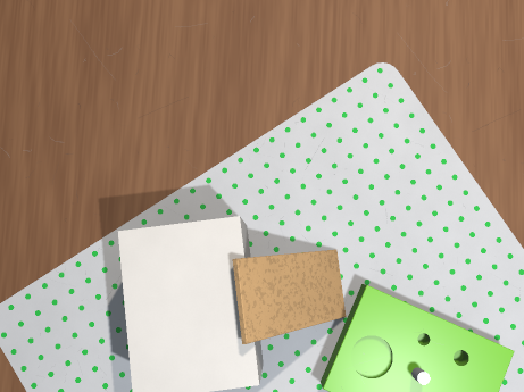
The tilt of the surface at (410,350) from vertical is 90 degrees.
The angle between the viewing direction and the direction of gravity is 8 degrees.
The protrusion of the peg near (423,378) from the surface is 18 millimetres.
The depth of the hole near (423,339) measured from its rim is 11 millimetres.
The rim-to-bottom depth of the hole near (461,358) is 14 millimetres.
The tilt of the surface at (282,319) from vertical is 39 degrees.
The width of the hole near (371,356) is 32 millimetres.
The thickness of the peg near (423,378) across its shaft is 9 millimetres.
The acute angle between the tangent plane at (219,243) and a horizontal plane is 0 degrees.
